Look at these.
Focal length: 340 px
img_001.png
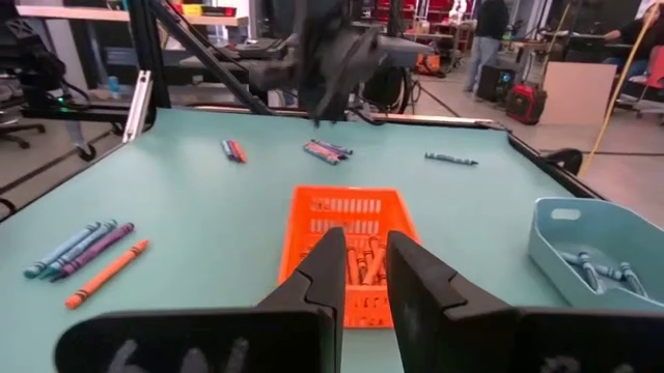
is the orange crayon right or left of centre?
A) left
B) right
A
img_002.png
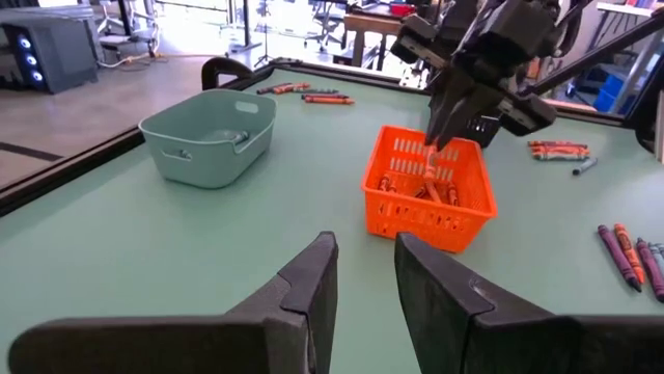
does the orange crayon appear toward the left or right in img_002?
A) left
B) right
B
